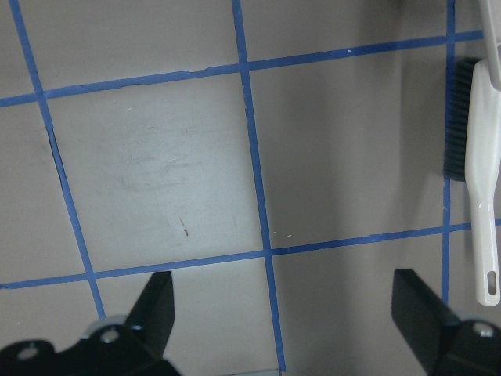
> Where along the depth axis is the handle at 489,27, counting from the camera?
Approximately 0.349m.
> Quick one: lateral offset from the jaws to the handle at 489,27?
0.206m to the right.
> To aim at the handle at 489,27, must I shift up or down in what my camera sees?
Shift up, then it points at the handle at 489,27.
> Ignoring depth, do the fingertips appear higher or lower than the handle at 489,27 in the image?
In the image, the fingertips appear lower than the handle at 489,27.
